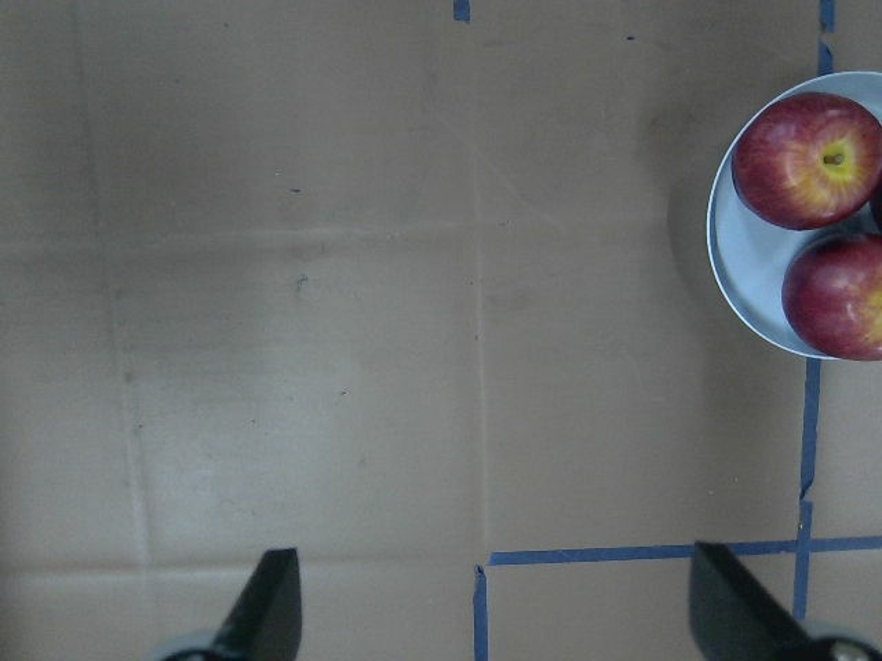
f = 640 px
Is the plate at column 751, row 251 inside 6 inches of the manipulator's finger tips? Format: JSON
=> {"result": false}
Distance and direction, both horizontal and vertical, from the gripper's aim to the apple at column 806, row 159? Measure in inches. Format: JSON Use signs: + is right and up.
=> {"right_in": 7.4, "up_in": 5.1}
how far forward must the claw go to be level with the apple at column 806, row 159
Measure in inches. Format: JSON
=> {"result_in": 8.3}
